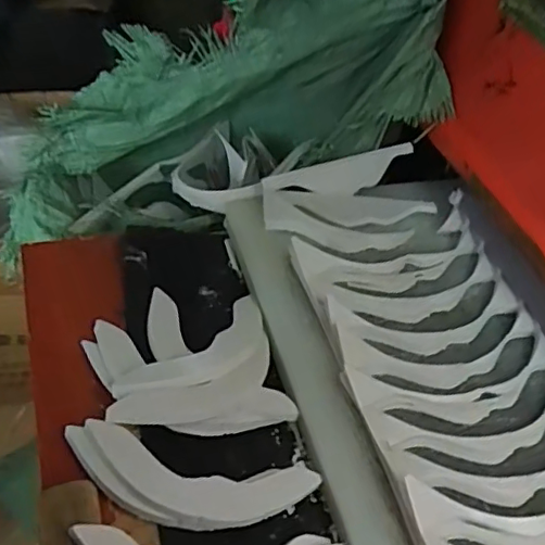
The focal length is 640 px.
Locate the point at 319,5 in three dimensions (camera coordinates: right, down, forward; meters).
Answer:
(0.057, -0.317, 0.773)

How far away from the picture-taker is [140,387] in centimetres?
53.1

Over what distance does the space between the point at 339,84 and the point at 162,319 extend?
387 mm

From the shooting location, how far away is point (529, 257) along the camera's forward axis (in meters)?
0.653

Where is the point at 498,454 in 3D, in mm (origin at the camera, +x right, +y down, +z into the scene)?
(194, 156, 535)

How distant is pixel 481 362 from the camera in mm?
604

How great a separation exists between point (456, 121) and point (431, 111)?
3.2cm

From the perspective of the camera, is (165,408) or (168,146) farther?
(168,146)

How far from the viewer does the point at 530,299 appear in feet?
2.126

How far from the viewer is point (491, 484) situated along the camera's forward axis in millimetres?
508

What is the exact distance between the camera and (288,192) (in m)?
0.735

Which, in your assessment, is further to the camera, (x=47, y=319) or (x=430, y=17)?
(x=430, y=17)

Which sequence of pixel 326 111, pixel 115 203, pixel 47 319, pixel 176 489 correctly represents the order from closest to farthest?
1. pixel 176 489
2. pixel 47 319
3. pixel 115 203
4. pixel 326 111

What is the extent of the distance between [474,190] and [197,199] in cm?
32.8

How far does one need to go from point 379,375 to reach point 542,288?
204 millimetres

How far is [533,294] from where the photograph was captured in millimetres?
646

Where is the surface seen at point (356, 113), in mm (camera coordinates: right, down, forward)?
(97, -182, 738)

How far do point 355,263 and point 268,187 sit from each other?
14.0 cm

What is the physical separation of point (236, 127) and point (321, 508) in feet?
1.823

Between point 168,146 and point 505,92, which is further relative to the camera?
point 168,146

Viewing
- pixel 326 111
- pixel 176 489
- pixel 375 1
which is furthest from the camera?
pixel 326 111

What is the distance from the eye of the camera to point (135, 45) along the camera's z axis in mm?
723

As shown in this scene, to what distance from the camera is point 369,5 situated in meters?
0.690
